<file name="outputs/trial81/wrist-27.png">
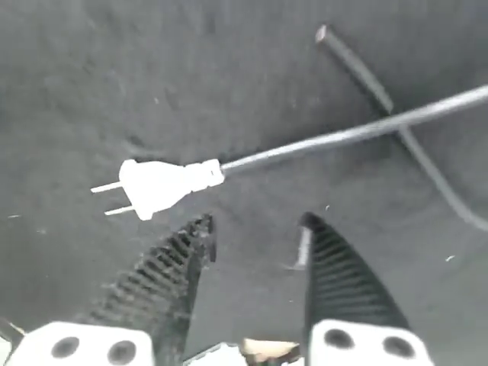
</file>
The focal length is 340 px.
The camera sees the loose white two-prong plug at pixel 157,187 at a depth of 5.9 inches.
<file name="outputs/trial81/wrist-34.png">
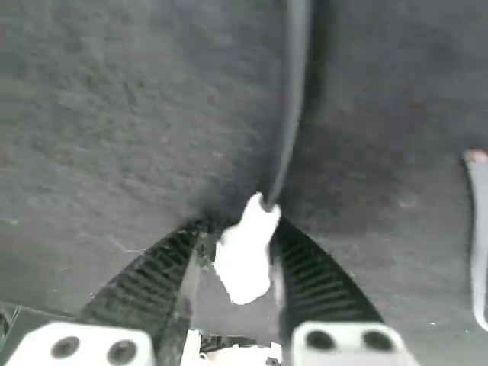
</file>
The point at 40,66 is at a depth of 3.2 inches.
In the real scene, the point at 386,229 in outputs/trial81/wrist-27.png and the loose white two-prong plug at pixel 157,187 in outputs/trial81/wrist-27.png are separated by 4.2 inches, point to point.
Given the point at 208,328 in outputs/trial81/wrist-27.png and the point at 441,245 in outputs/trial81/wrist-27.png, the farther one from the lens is the point at 208,328 in outputs/trial81/wrist-27.png.
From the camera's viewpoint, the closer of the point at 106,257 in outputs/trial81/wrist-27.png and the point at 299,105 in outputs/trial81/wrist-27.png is the point at 299,105 in outputs/trial81/wrist-27.png.
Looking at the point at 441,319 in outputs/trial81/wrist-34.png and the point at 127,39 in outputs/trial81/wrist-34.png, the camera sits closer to the point at 127,39 in outputs/trial81/wrist-34.png.
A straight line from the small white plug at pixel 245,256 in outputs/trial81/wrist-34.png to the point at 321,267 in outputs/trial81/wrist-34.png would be 1.0 inches long.
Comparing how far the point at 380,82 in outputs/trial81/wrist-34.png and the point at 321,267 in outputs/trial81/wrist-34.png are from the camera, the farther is the point at 321,267 in outputs/trial81/wrist-34.png.
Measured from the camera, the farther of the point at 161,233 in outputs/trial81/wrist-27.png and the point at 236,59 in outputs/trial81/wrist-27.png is the point at 161,233 in outputs/trial81/wrist-27.png.
